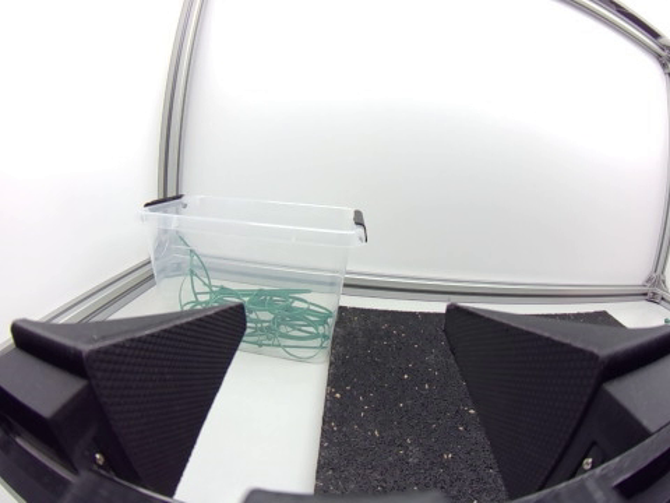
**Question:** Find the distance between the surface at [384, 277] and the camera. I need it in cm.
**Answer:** approximately 62.1 centimetres

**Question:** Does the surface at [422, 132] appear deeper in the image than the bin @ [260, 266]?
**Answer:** yep

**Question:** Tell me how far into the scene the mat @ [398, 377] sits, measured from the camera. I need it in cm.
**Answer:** approximately 34.6 centimetres

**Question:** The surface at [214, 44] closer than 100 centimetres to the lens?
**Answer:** yep

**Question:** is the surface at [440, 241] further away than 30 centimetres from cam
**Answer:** yep

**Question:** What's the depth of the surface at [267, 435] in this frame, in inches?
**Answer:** approximately 10.2 inches

